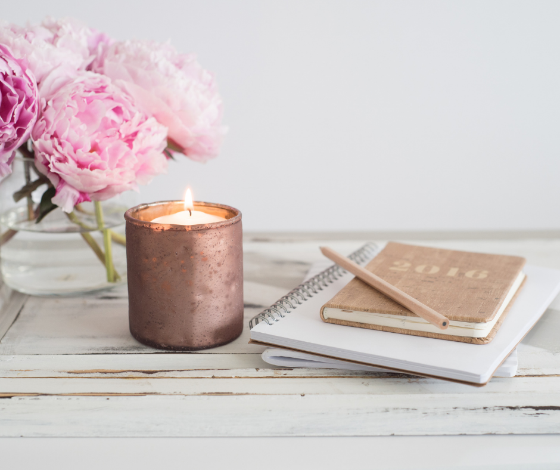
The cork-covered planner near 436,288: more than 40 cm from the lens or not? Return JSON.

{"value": true}

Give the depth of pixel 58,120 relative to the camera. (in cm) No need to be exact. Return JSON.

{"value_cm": 55}

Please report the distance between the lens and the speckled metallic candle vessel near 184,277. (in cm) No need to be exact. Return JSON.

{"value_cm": 53}

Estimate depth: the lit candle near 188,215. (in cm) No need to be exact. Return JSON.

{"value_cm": 56}

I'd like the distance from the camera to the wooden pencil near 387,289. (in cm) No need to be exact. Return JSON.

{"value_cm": 55}

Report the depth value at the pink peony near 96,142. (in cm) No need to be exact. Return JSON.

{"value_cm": 56}

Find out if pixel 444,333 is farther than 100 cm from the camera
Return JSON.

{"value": false}

